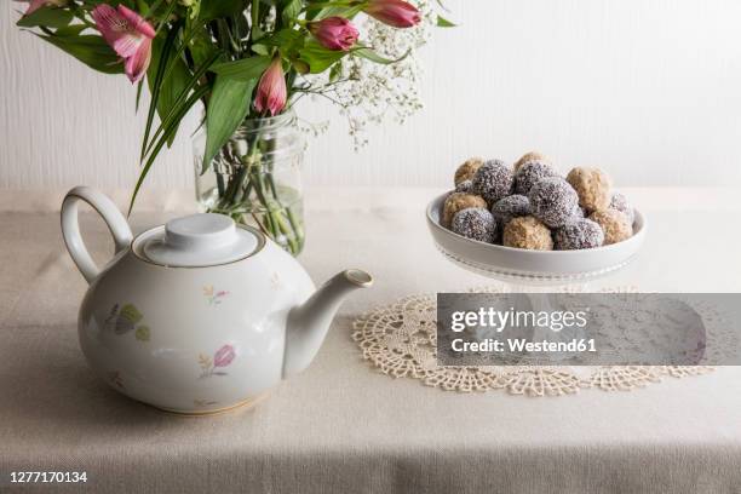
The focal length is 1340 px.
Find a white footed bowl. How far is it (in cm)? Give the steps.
Position in the image: (533, 258)
Endpoints: (436, 243), (630, 260)
Span in pixels = √((630 - 436)² + (260 - 243)²) = 195 px
Real span ≈ 15.5 cm
Depth = focal length × real span / span in pixels = 1340 × 15.5 / 195 = 106.5 cm
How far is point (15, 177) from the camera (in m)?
1.523
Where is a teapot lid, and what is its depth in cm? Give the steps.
Position in the image: (197, 242)
Endpoints: (133, 246), (264, 237)
Span in pixels = √((264 - 133)² + (246 - 237)²) = 131 px
Real span ≈ 9.7 cm
Depth = focal length × real span / span in pixels = 1340 × 9.7 / 131 = 99.2 cm
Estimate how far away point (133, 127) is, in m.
1.505
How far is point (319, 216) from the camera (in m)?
1.420
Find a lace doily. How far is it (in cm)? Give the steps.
Position in the image: (418, 360)
Endpoints: (352, 335), (711, 369)
Span in pixels = √((711 - 352)² + (369 - 335)²) = 361 px
Real span ≈ 29.0 cm
Depth = focal length × real span / span in pixels = 1340 × 29.0 / 361 = 107.6 cm
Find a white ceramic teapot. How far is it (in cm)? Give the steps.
Position in the image: (197, 310)
Endpoints: (88, 288), (326, 332)
Span in pixels = √((326 - 88)² + (332 - 288)²) = 242 px
Real span ≈ 17.4 cm
Depth = focal length × real span / span in pixels = 1340 × 17.4 / 242 = 96.3 cm
